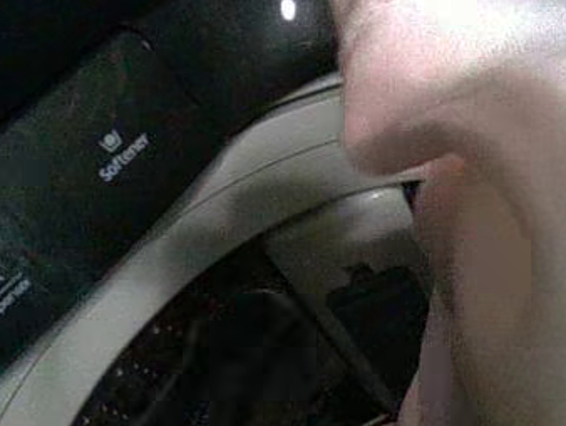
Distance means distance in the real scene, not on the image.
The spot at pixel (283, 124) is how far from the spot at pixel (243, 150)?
0.023 m
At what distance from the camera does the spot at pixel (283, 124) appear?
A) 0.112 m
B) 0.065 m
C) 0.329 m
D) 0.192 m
C
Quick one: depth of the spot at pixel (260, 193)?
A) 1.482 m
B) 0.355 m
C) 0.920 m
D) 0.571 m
B
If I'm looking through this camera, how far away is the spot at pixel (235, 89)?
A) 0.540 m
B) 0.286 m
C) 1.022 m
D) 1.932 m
B
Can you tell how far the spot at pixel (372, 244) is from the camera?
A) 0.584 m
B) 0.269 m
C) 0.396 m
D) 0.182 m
C
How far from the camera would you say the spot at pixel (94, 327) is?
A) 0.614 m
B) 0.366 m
B
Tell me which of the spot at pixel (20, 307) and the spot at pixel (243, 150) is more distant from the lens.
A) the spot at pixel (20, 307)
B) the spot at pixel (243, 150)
B
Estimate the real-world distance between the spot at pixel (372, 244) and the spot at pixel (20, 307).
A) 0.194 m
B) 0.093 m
A
